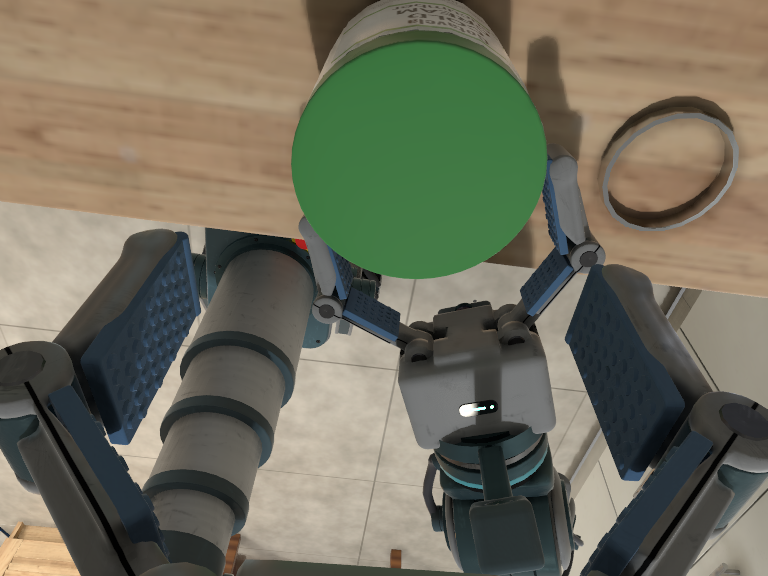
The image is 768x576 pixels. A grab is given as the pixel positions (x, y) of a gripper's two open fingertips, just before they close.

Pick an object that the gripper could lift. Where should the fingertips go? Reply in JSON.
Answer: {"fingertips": [[591, 224], [746, 105]]}

